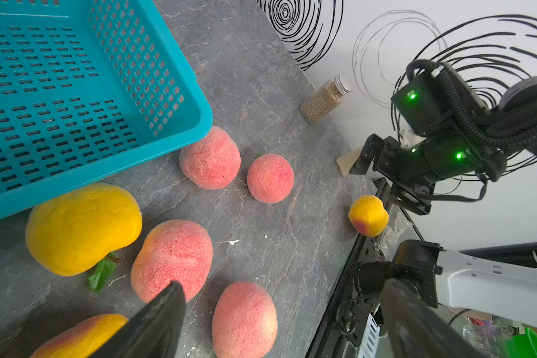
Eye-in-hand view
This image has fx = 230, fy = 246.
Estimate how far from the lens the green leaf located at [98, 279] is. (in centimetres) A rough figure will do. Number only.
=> 21
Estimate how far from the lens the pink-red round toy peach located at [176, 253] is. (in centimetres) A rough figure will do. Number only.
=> 21
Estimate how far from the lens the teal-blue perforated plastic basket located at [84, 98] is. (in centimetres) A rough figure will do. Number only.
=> 27
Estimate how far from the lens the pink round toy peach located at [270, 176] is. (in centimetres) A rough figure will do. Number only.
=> 32
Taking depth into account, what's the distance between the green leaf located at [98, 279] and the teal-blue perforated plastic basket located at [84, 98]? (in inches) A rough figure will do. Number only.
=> 8
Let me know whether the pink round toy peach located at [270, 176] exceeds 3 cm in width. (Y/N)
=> Y
